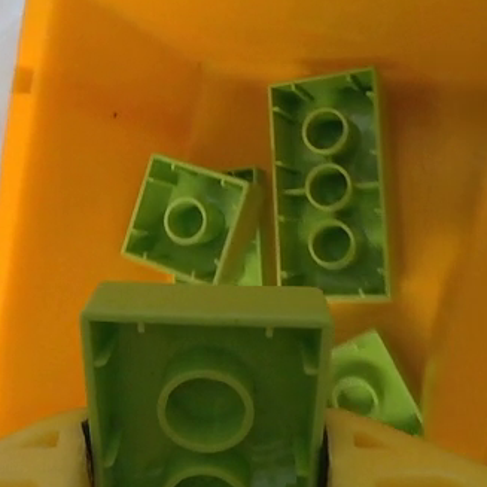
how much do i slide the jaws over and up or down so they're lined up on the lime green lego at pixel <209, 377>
Shift 0.0 cm to the right and 1.7 cm up.
